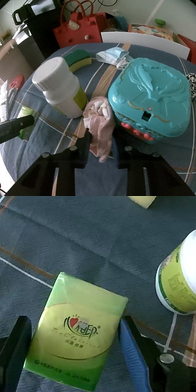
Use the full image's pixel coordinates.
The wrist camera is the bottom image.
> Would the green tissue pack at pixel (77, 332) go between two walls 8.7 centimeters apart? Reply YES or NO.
YES
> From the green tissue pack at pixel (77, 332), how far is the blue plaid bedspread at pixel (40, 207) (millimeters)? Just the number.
130
